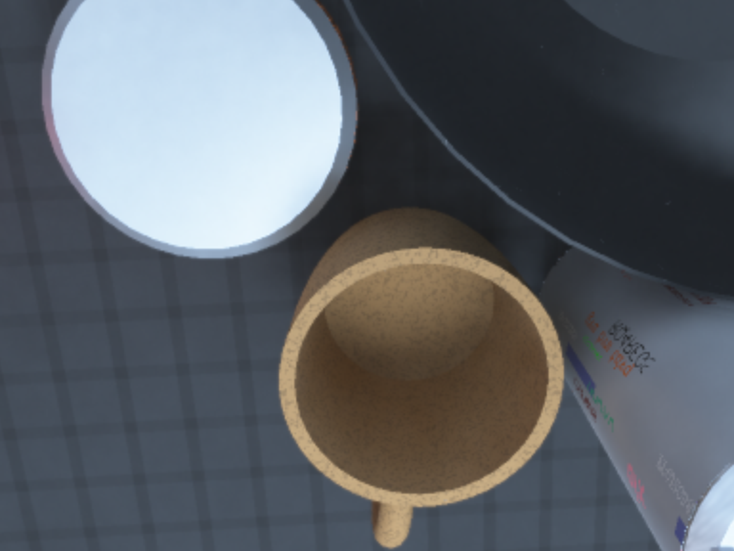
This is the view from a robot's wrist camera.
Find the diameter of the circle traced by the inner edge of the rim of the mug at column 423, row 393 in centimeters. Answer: around 6.6 centimetres
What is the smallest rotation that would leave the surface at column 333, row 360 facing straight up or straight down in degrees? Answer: around 82°
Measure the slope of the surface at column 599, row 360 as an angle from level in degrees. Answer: around 90°
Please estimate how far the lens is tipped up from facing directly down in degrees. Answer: around 18°
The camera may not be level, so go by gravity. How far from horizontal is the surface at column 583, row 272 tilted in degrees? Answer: around 90°
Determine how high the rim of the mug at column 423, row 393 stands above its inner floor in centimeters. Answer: around 6.1 centimetres
